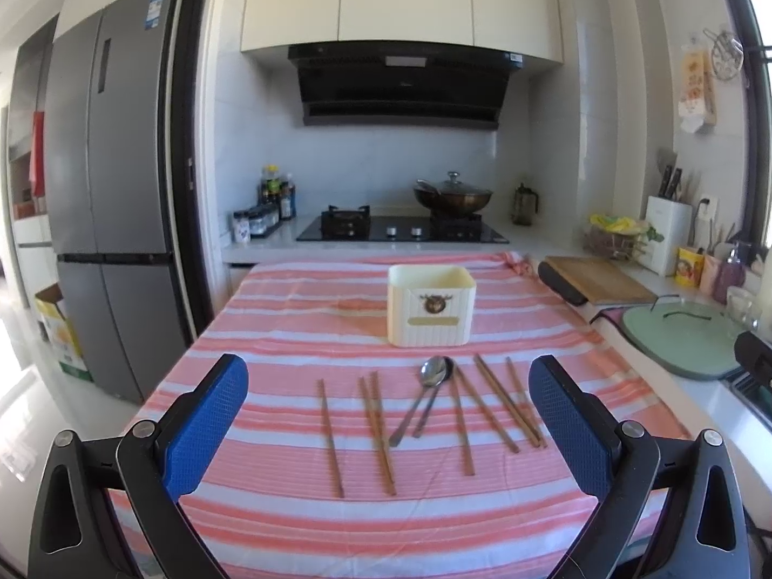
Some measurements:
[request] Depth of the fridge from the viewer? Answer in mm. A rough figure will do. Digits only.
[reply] 901
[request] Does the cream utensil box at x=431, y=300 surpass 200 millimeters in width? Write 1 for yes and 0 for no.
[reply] 0
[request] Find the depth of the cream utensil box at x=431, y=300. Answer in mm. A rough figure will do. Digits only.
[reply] 595
